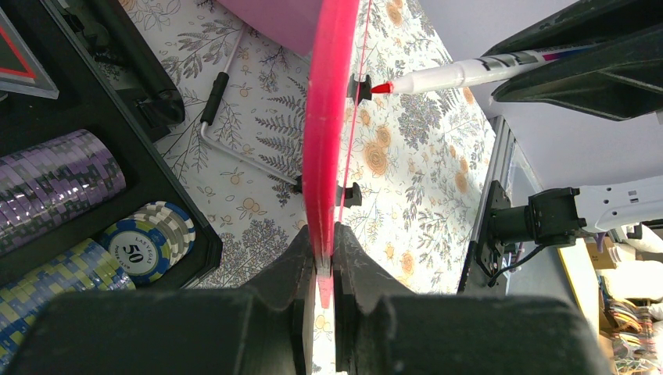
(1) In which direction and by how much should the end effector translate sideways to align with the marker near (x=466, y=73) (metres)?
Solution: 0.052 m right
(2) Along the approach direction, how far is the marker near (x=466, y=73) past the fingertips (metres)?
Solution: Around 0.032 m
